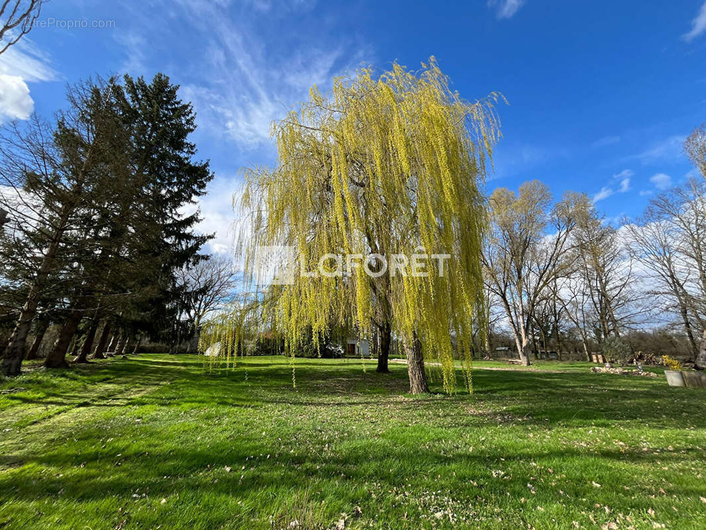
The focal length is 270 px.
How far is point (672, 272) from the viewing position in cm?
1647

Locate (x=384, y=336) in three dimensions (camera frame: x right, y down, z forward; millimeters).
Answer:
(1307, 2959, 11281)

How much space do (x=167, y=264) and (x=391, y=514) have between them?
1368 cm

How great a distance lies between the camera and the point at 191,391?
741cm

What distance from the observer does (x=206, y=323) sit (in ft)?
23.7

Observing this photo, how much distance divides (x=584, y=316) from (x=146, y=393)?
34.0 metres

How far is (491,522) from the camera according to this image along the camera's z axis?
7.32ft

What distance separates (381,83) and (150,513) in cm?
680

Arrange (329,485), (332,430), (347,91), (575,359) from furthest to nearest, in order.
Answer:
(575,359)
(347,91)
(332,430)
(329,485)

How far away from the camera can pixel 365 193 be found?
5.52 metres

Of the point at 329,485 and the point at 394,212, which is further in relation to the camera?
the point at 394,212

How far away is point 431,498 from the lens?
8.34 feet

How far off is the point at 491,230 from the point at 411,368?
4169 millimetres

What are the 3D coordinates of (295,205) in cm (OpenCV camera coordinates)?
(-117, -122, 554)

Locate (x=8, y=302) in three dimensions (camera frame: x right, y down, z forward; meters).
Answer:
(-9.48, 1.03, 7.48)

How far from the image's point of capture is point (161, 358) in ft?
61.8

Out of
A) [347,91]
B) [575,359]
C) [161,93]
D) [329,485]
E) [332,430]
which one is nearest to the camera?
[329,485]

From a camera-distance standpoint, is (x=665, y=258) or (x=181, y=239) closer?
(x=181, y=239)

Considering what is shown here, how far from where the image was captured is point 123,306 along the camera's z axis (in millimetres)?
8984

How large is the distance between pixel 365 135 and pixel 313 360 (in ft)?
58.3

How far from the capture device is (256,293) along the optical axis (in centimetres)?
618

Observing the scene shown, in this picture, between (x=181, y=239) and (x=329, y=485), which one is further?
(x=181, y=239)

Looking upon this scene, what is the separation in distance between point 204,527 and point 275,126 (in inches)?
249
